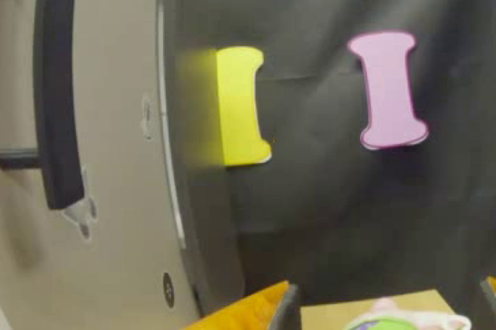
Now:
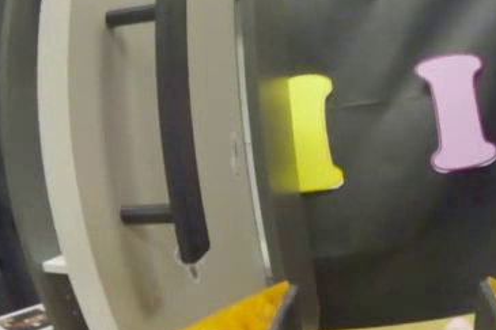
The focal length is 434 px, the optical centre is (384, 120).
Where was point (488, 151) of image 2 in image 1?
[418, 129]
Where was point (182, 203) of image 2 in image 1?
[50, 145]
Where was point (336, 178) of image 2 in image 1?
[263, 152]
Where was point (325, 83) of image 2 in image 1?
[256, 55]
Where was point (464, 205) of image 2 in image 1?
[392, 184]
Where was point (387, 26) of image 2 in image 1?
[323, 1]
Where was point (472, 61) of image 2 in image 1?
[405, 39]
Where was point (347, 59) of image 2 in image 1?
[280, 32]
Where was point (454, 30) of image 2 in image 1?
[391, 8]
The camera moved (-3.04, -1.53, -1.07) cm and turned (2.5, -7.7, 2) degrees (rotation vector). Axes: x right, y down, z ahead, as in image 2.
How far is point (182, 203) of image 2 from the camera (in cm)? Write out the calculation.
Match in image 1: (50, 145)
Lens distortion: too large to triangulate
Estimated depth ~ 16.1 cm
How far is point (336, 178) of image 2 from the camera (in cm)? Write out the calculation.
Match in image 1: (263, 152)
Lens distortion: too large to triangulate
Estimated depth ~ 99.2 cm
